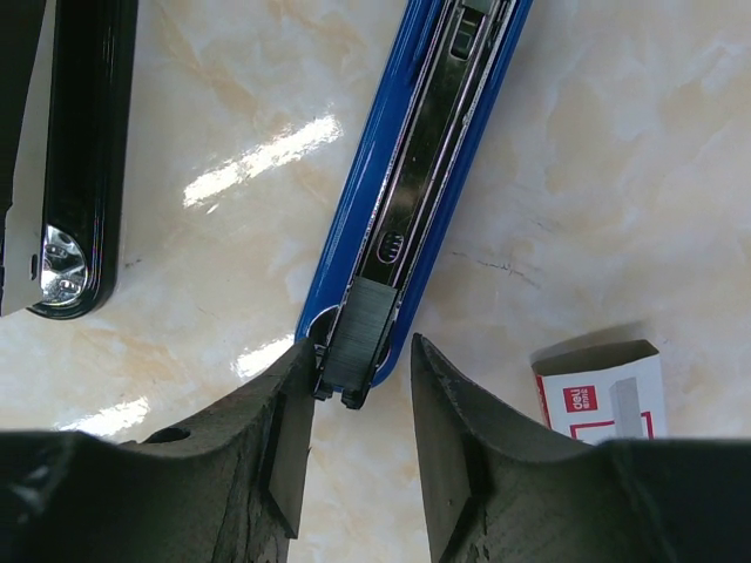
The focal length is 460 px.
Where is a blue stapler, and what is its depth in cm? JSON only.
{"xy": [447, 65], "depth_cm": 11.2}
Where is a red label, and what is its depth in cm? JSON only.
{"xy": [580, 399], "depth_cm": 15.5}
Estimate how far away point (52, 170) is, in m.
0.137
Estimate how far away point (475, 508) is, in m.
0.062
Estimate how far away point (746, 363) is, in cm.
16.4
